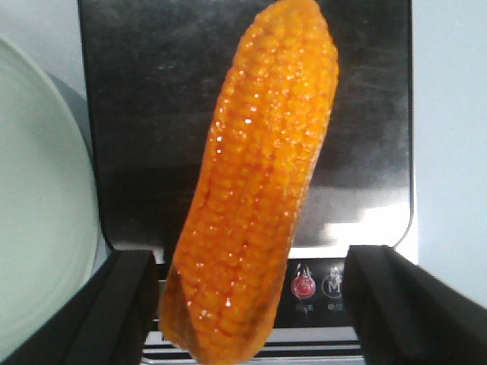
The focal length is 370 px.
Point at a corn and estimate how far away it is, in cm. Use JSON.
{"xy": [269, 125], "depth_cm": 12.3}
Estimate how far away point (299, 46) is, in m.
0.12
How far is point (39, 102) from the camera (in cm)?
19.2
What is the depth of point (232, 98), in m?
0.13
